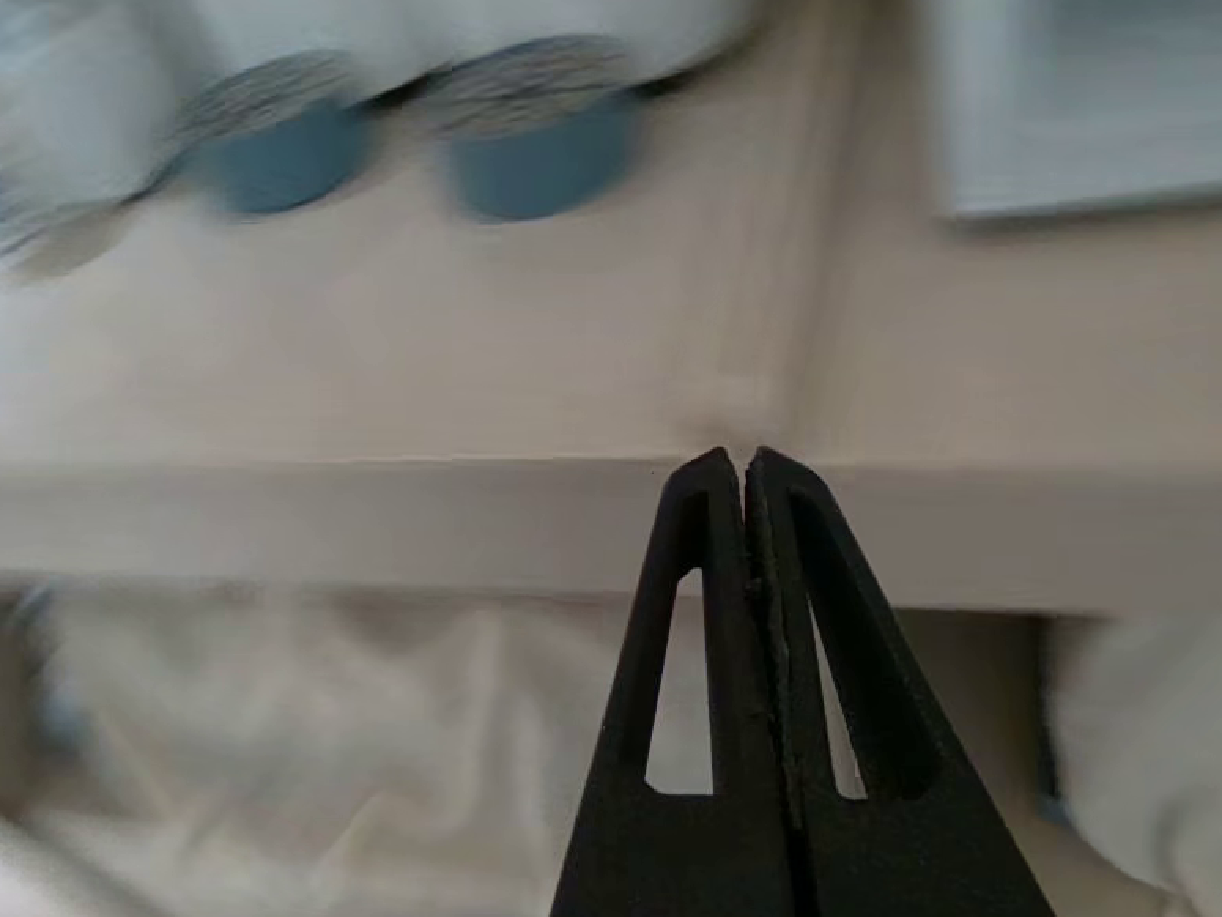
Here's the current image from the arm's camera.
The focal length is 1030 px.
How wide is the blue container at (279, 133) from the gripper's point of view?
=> Approx. 108 mm
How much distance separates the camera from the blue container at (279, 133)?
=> Approx. 611 mm
